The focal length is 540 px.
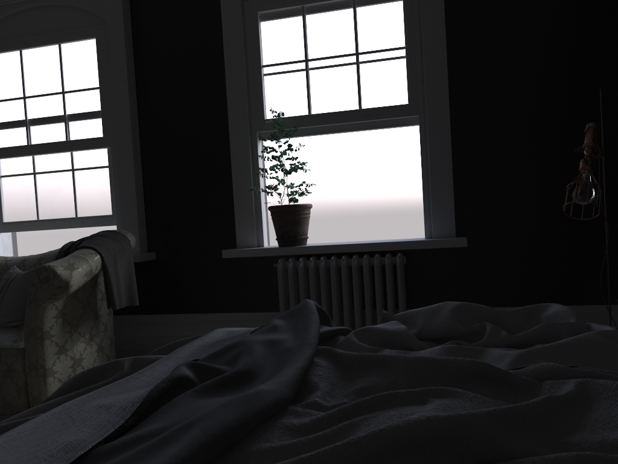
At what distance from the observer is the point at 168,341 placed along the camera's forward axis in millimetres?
4954

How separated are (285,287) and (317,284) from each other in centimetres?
27

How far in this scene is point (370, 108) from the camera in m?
4.36

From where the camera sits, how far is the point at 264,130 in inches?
180

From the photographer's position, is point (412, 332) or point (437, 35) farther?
point (437, 35)

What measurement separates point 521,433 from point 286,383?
515mm

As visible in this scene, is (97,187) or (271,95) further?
(97,187)

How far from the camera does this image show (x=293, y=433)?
1088 millimetres

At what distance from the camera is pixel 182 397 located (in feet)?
4.11

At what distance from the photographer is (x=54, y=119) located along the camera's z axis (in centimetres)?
506

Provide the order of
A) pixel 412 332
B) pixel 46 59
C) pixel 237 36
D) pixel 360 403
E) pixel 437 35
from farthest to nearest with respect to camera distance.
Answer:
pixel 46 59, pixel 237 36, pixel 437 35, pixel 412 332, pixel 360 403

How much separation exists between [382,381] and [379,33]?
143 inches

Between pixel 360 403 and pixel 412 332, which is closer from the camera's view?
pixel 360 403

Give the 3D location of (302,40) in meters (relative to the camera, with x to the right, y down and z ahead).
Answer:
(-0.06, -1.69, 4.48)

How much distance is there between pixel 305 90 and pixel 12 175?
3036 mm

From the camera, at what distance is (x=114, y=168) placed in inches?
193

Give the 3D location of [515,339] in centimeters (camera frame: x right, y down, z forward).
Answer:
(59, 27, 152)

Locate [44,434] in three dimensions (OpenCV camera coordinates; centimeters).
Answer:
(-51, 37, 103)

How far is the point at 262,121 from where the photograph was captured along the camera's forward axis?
180 inches

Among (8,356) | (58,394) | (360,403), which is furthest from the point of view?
(8,356)

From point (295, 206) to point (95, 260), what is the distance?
1.57m

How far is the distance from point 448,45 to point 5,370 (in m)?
4.00

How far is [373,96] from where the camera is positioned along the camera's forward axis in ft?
14.4
